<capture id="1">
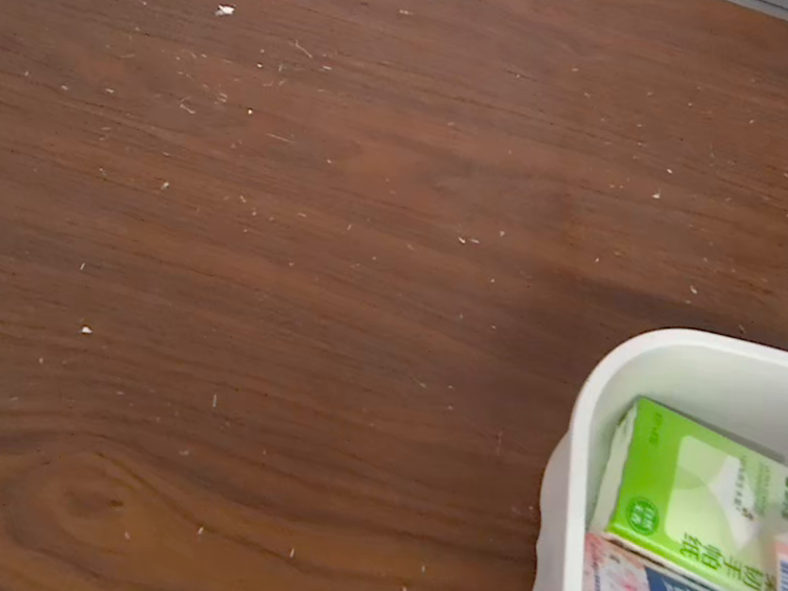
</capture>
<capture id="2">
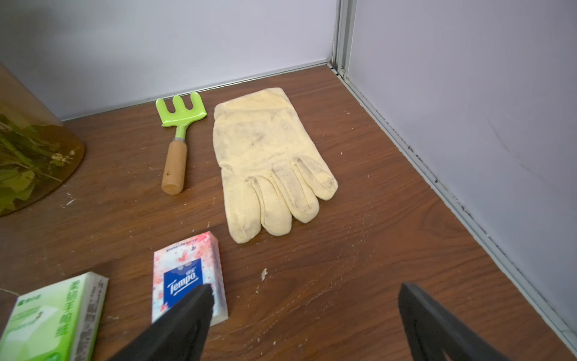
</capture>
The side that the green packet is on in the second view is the left.
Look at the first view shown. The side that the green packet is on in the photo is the right.
